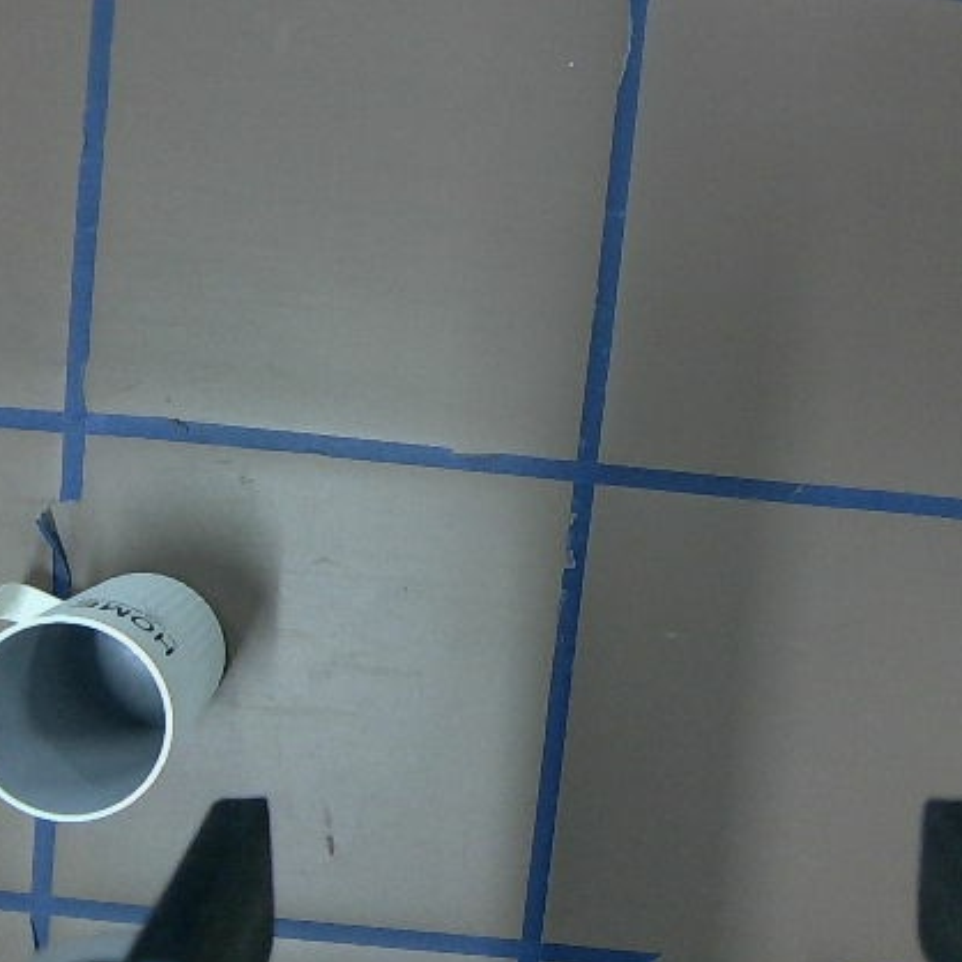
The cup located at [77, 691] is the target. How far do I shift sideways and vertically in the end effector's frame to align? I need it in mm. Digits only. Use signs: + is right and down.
-216, 96
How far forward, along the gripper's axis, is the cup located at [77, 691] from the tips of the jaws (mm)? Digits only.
329
